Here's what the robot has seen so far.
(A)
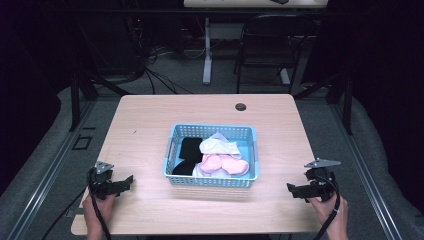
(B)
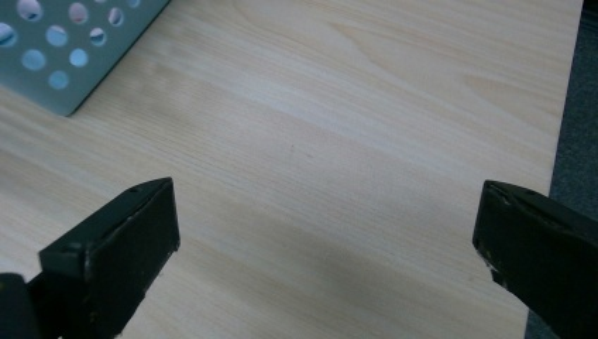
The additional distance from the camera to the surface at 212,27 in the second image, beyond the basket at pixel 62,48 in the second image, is 44 mm.
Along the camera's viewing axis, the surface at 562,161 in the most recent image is 839 mm out.
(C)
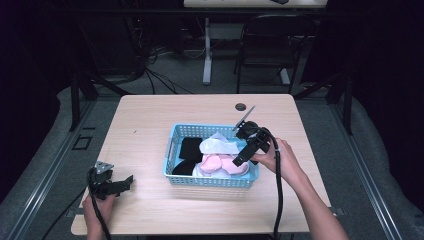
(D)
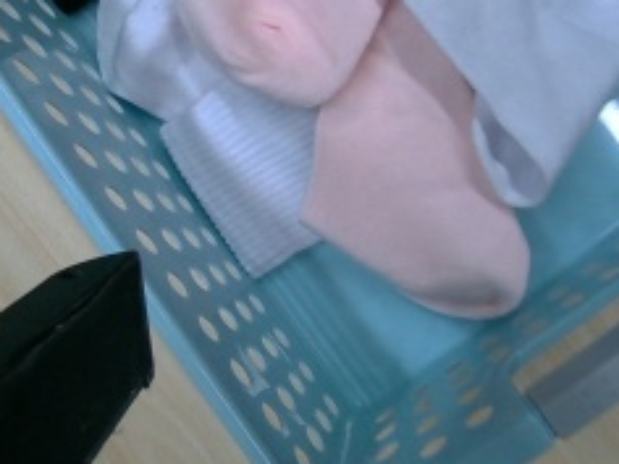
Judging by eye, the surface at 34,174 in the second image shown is 158 mm from the camera.
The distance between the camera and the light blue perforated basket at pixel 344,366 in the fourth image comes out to 224 mm.
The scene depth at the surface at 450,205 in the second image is 154 mm.
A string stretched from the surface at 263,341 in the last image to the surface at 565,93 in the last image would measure 128 mm.
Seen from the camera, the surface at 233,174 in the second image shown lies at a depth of 159 mm.
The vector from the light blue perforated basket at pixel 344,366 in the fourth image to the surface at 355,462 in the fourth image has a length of 53 mm.
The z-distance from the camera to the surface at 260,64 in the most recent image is 196 mm.
